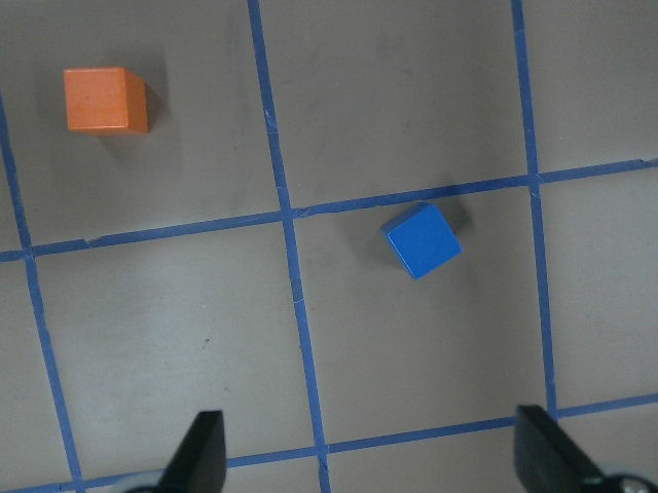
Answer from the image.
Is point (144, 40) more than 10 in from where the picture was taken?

Yes

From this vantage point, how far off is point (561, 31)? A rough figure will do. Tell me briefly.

I'd estimate 17 in.

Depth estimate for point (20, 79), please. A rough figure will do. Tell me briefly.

Approximately 17 in.

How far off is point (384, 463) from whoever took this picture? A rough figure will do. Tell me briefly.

Maybe 19 in.

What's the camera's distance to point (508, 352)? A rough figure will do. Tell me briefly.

Roughly 19 in.

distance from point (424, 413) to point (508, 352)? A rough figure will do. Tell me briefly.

The distance is about 4 in.

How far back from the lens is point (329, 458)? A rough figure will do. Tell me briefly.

The camera is 19 in from point (329, 458).

